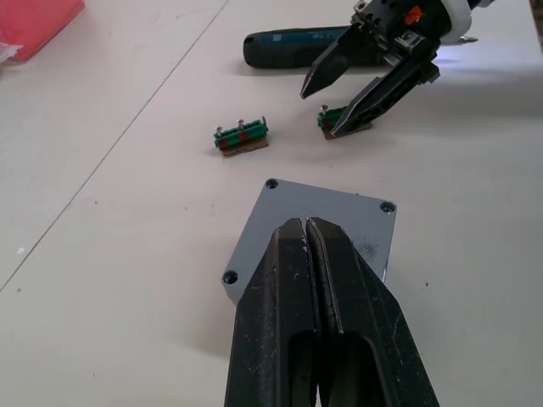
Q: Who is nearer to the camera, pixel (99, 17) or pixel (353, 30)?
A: Pixel (353, 30)
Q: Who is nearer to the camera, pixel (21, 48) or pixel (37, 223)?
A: Pixel (37, 223)
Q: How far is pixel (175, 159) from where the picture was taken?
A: Around 305 mm
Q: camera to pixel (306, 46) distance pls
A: Around 334 mm
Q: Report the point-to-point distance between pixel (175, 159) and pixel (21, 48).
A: Around 316 mm
